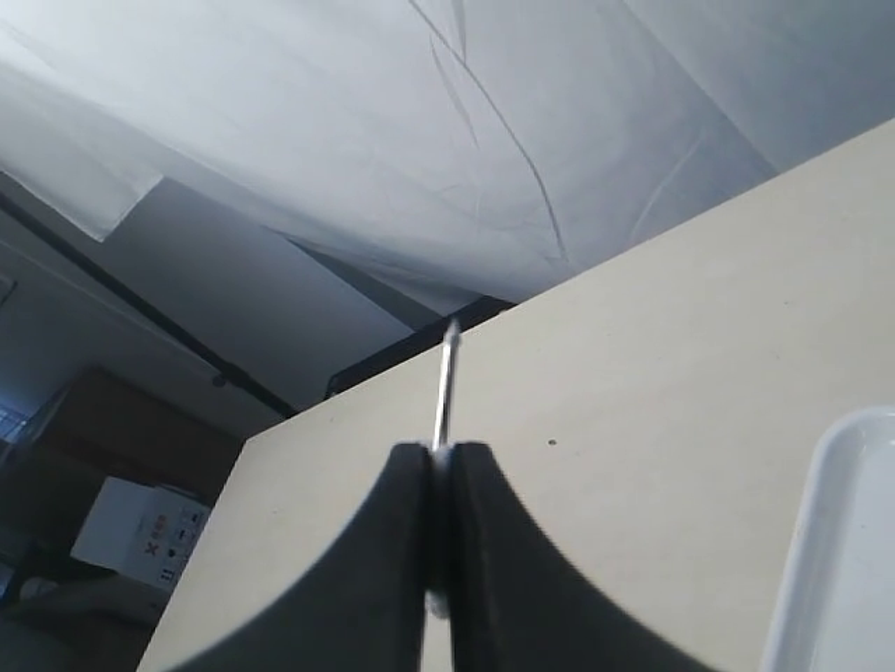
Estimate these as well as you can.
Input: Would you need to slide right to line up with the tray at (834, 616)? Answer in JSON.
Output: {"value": true}
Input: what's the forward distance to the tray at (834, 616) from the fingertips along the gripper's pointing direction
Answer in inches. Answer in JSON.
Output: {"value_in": 5.7}
